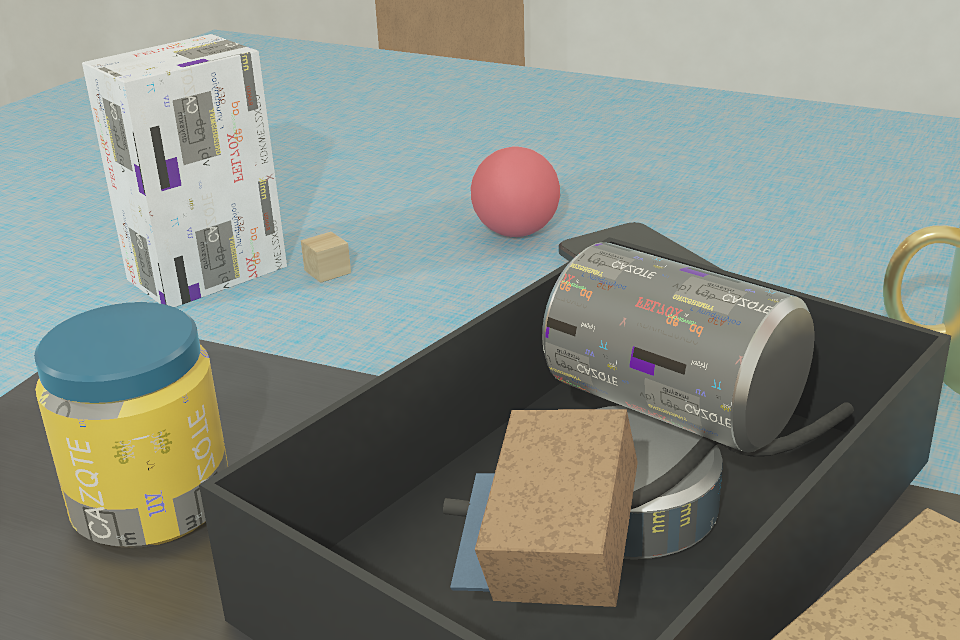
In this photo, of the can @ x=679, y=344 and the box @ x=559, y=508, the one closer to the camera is the box.
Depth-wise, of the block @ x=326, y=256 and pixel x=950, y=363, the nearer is pixel x=950, y=363.
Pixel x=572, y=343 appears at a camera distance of 536 mm.
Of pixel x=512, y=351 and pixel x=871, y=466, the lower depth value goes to pixel x=871, y=466.
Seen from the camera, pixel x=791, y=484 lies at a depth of 570 mm.
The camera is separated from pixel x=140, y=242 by 765 mm.
